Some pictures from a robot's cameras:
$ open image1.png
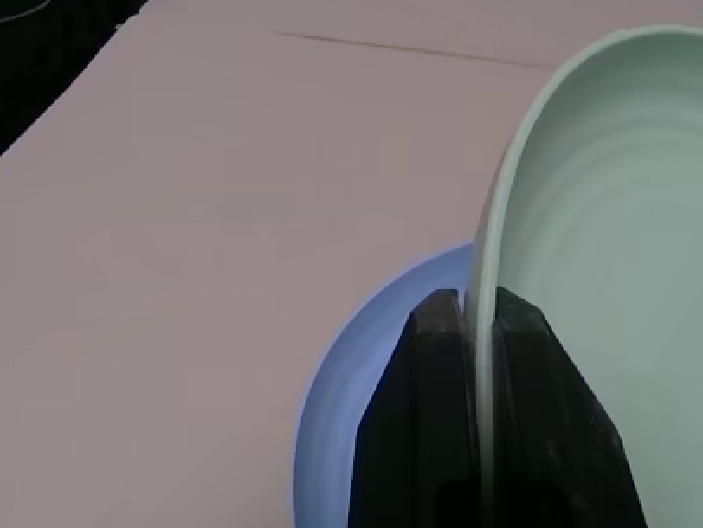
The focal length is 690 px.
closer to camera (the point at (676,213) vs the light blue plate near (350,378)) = The point at (676,213)
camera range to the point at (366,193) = 0.321m
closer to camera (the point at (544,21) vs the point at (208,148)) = The point at (208,148)
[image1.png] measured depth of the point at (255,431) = 0.246m
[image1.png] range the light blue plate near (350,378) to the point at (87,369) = 0.107m
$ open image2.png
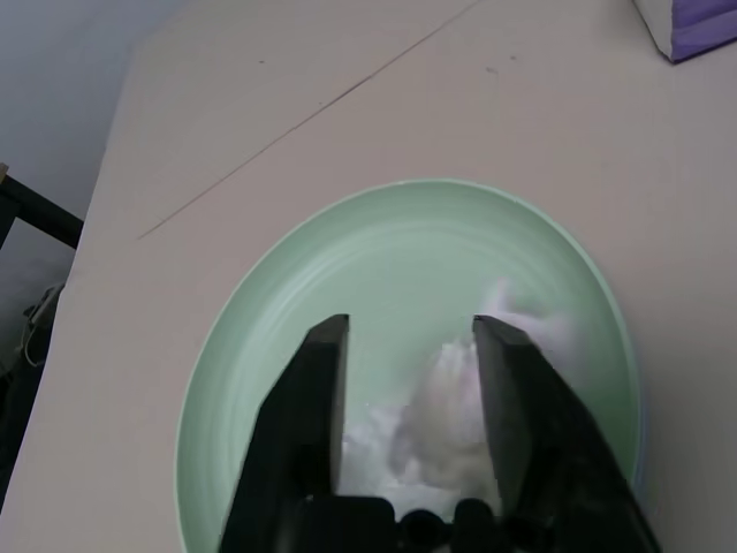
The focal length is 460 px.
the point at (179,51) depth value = 0.650m
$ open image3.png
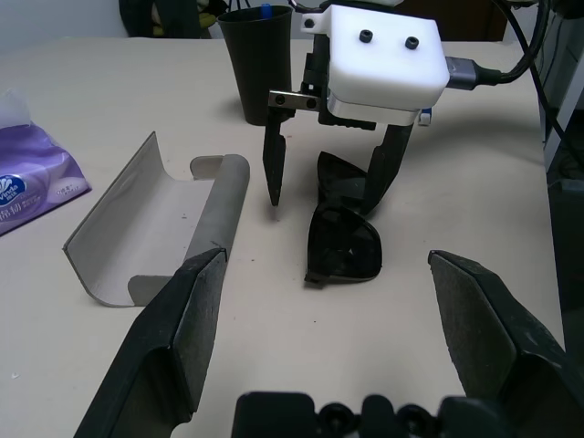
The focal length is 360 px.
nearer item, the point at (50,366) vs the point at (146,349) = The point at (146,349)
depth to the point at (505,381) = 0.074m
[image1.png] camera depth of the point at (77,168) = 0.351m
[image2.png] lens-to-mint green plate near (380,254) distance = 0.225m
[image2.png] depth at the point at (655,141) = 0.192m
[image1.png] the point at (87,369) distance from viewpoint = 0.271m
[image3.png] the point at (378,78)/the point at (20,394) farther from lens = The point at (20,394)
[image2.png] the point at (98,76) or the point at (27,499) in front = The point at (27,499)
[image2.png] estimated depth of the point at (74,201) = 1.440m
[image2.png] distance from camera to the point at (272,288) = 0.243m
